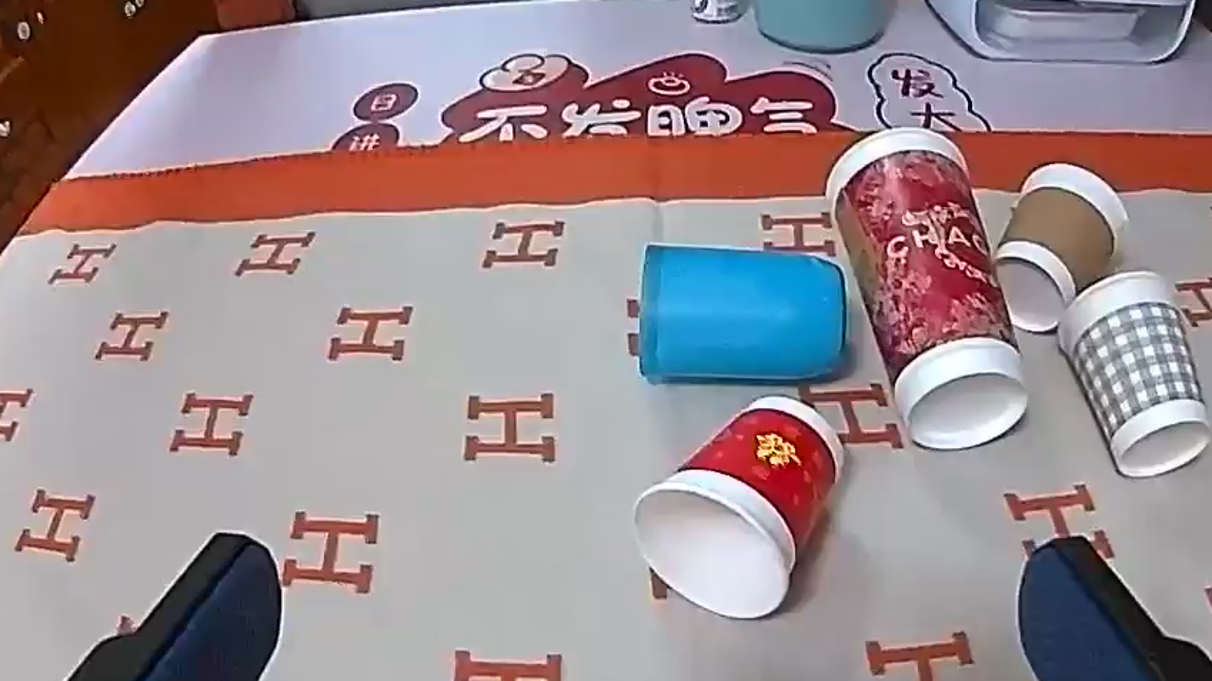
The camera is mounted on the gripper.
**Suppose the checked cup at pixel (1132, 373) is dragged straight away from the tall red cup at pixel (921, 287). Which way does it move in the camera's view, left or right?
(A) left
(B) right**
B

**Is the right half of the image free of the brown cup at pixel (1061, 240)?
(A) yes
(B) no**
B

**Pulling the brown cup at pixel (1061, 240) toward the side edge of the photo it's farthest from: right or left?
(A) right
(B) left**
B

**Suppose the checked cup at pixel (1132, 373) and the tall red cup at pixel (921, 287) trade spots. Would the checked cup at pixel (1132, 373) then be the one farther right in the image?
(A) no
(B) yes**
A

